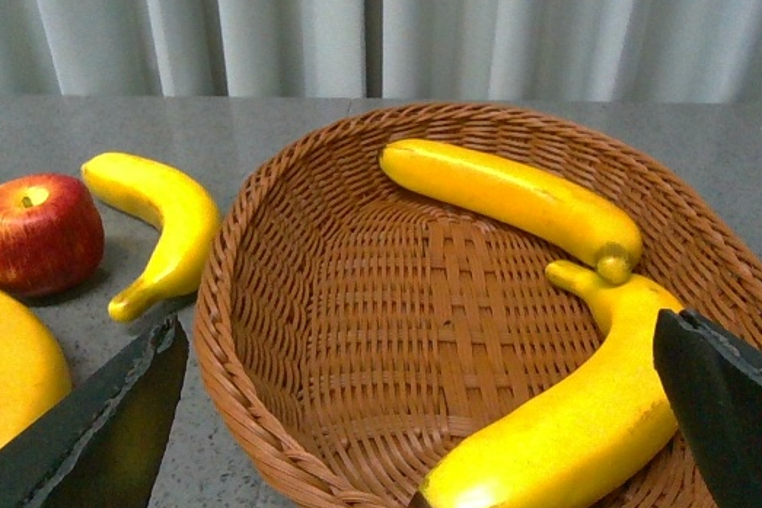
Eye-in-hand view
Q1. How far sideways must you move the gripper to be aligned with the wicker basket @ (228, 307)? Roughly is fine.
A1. 6 centimeters to the left, more or less.

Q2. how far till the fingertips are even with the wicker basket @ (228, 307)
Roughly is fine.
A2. 11 centimeters more.

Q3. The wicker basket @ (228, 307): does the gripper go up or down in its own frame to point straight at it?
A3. It's down in the gripper's frame.

